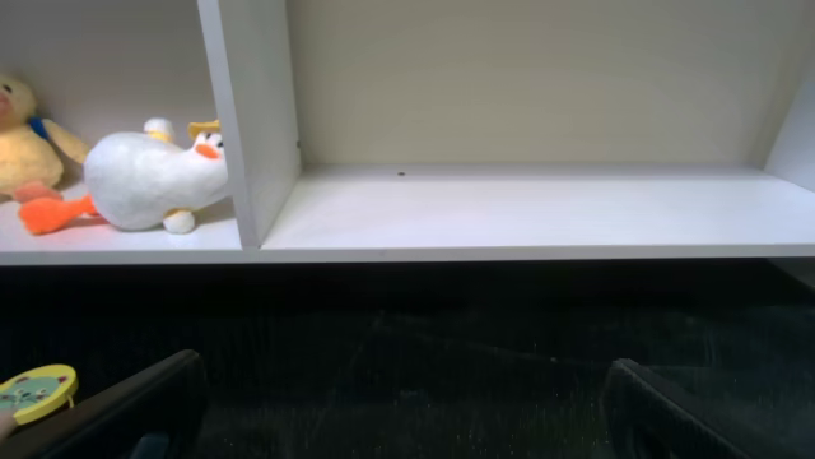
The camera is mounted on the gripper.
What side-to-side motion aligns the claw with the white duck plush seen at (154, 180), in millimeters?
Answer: Left 191 mm
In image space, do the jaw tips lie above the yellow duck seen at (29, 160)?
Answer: Nope
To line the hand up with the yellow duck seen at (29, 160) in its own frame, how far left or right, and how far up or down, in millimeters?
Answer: Left 343 mm / down 44 mm
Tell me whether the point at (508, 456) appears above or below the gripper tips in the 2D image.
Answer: Below
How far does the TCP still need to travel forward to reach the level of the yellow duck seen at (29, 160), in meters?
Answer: ~0.279 m
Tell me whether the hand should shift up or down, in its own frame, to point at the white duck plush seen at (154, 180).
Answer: Down
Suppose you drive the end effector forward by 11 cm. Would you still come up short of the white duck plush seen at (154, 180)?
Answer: Yep
